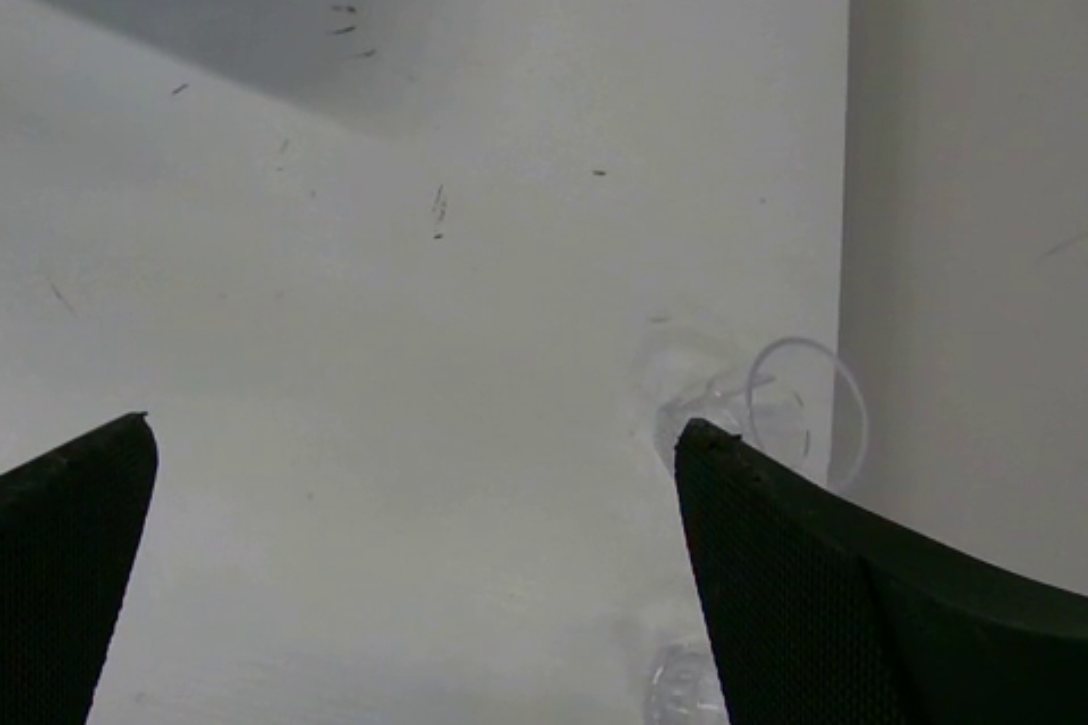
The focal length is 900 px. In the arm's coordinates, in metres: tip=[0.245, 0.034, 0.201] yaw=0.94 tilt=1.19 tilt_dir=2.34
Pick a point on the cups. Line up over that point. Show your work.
Cups: pixel (682, 689)
Going straight down, the gripper lands at: (233, 514)
Gap right in the picture ≈ 0.193 m
Gap up in the picture ≈ -0.068 m
Picture right, in the arm's axes = (cos(yaw), sin(yaw)) = (cos(0.94), sin(0.94)) = (0.590, 0.808)
Picture up, in the arm's axes = (-sin(yaw), cos(yaw)) = (-0.808, 0.590)
Move = gap right × picture right + gap up × picture up = 0.193 × (0.590, 0.808) + (-0.068) × (-0.808, 0.590) = (0.169, 0.116) m
Goal = tip + move = (0.245, 0.034) + (0.169, 0.116) = (0.414, 0.150) m
Distance to move = √(0.169² + 0.116²) = 0.205 m
Lined up before moving (within 0.02 m)? 0.205 ≥ 0.02, so no
